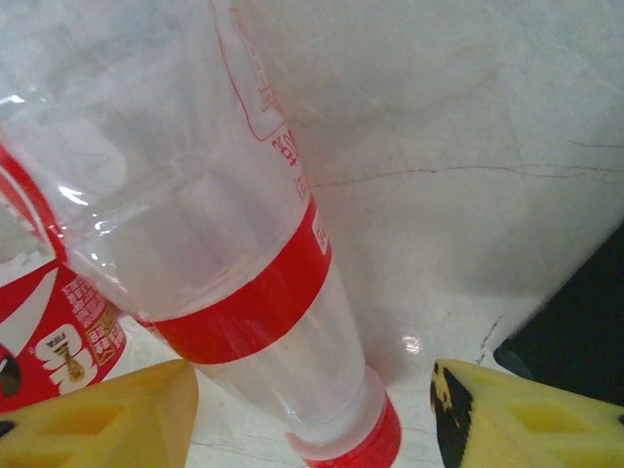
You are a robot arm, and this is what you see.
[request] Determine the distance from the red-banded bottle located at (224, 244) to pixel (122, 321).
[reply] 3.2 inches.
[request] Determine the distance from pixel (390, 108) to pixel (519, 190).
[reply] 1.6 inches.
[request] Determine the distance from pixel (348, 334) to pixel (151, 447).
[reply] 1.8 inches.
